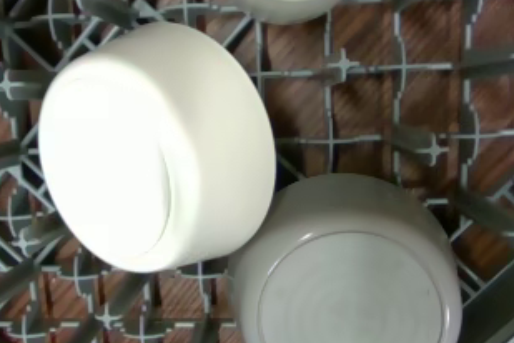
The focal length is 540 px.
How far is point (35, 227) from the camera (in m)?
0.304
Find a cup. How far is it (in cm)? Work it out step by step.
Location: (345, 298)
Endpoints: (234, 312), (456, 275)
Size in the image = sqrt((456 - 234)**2 + (312 - 275)**2) = 225 px
Actual size ~ 10.1 cm
Depth = focal length * actual size / size in the image = 540 * 10.1 / 225 = 24.2 cm
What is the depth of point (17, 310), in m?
0.351
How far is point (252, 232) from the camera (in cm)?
25.2
